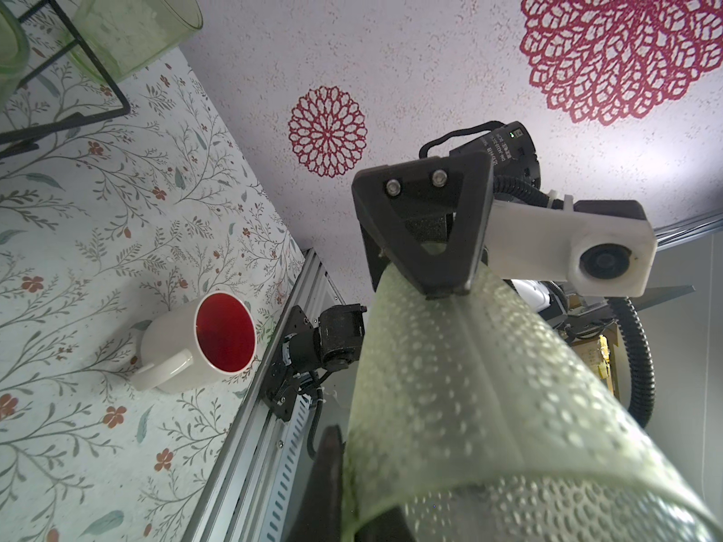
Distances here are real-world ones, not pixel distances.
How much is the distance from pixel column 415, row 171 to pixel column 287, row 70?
58.4 centimeters

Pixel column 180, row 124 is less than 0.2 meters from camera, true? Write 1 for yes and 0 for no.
0

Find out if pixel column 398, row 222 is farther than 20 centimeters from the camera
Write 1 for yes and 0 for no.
0

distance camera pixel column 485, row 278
10.8 centimeters

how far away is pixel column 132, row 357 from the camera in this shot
29.2 centimeters

